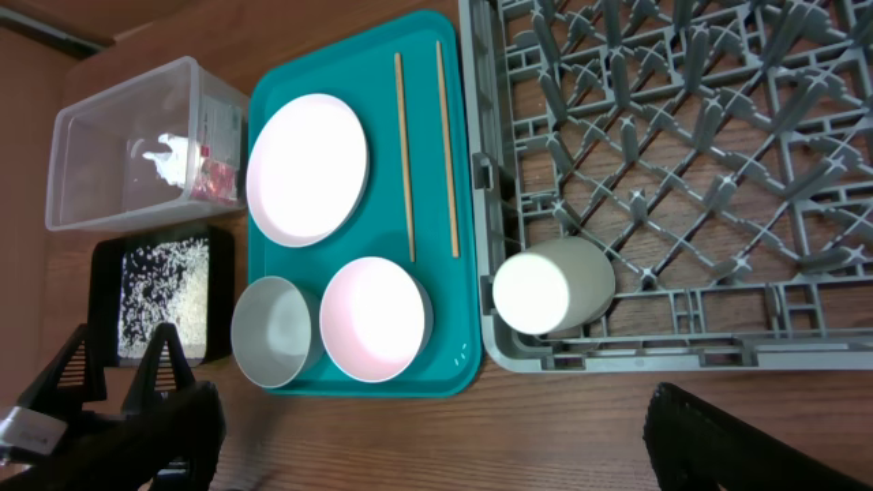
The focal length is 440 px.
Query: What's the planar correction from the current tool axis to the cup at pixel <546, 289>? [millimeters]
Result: 75 millimeters right, 80 millimeters down
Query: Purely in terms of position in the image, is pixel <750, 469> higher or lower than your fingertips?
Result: lower
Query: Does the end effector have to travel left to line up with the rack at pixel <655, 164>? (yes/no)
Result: no
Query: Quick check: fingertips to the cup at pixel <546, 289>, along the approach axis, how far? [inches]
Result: 7.3 inches
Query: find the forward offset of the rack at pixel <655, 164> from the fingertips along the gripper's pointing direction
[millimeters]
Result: 293 millimeters
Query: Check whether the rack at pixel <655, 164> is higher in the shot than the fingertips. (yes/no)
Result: yes
